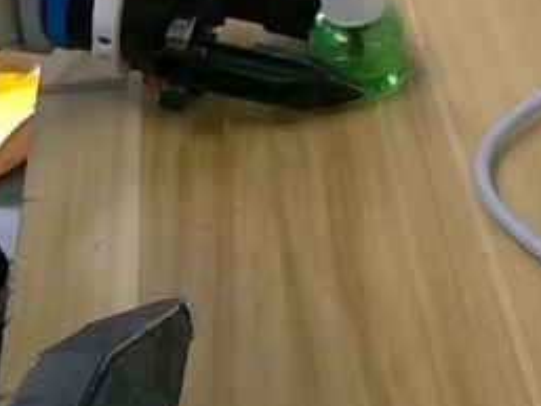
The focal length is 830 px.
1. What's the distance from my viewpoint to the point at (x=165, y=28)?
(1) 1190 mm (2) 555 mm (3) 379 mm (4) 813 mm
3
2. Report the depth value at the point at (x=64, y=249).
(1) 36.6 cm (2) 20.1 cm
1
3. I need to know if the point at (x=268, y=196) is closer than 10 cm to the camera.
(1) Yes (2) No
2
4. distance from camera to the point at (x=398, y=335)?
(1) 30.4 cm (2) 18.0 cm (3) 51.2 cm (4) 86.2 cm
1
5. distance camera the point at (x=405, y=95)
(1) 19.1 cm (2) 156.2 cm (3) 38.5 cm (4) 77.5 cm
3
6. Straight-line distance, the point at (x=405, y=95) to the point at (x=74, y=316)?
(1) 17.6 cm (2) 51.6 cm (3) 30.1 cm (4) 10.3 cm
1
